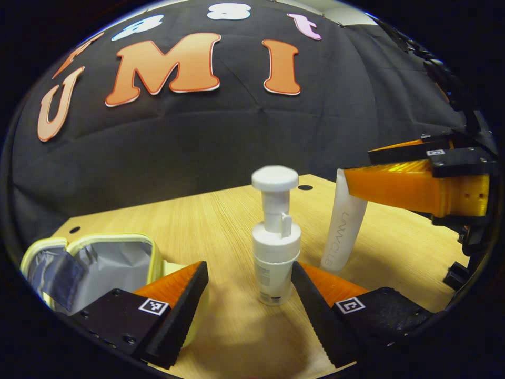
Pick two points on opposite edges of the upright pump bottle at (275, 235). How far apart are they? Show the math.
Actual size ≈ 3.9 cm
Edge pixels: (252, 235), (300, 235)
Size in pixels = 300 - 252 = 48 px
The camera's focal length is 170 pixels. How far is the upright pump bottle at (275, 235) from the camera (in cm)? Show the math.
Distance = focal length · actual size / size in pixels = 170 · 3.9 / 48 = 13.8 cm
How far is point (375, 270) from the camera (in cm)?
20.5
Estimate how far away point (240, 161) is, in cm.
61.7
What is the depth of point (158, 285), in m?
0.089
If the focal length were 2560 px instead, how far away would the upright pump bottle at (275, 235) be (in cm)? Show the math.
Distance = focal length · actual size / size in pixels = 2560 · 3.9 / 48 = 208.0 cm
